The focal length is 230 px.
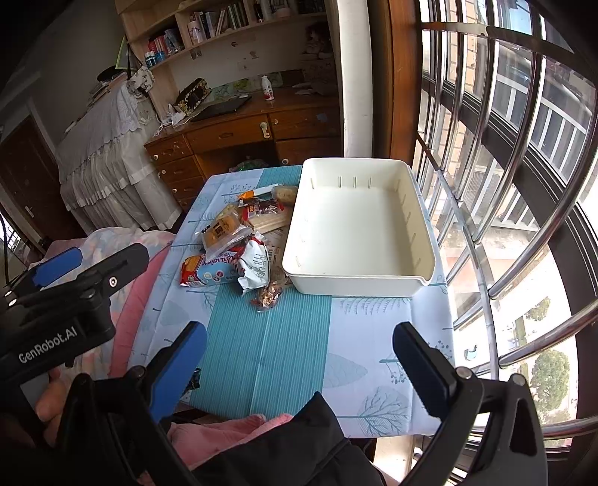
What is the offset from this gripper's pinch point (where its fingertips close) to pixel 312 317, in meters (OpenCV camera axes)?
(0.021, 0.067, 0.255)

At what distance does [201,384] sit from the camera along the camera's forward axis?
13.23 inches

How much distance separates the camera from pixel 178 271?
1.609 ft

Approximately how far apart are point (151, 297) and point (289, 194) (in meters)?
0.408

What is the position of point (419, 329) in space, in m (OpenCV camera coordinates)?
(0.203, 0.122, 0.337)

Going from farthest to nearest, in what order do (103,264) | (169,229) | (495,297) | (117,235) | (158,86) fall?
(169,229) > (158,86) > (117,235) > (495,297) > (103,264)

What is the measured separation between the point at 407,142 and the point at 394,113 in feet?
0.402

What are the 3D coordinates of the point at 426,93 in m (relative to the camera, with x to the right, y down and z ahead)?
(0.378, -0.491, 0.473)

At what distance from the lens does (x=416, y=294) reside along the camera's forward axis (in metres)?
0.374

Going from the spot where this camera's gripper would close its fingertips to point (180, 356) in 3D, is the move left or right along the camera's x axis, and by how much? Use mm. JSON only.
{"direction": "left", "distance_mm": 54}

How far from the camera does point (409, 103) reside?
0.534 meters

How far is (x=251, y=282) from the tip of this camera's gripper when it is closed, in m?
0.253

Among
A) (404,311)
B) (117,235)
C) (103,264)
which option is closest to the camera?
(103,264)

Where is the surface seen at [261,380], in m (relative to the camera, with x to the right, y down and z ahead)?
(-0.063, 0.201, 0.333)

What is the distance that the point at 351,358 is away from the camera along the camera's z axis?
0.333 metres

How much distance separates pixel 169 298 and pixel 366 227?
464 mm

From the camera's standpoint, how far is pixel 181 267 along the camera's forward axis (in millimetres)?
497

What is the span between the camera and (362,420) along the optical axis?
0.893 feet

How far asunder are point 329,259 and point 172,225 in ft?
4.946

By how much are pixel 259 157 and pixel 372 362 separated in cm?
149.9

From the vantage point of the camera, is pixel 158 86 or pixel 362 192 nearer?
pixel 362 192

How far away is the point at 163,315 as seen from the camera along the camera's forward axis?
428 mm

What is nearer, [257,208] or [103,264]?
[103,264]

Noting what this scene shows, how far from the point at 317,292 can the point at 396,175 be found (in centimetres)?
34.4

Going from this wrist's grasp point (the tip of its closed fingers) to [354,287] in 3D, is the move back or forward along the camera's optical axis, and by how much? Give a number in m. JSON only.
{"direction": "forward", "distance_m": 0.226}

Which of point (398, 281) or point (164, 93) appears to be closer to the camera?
point (398, 281)

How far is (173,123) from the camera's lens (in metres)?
1.071
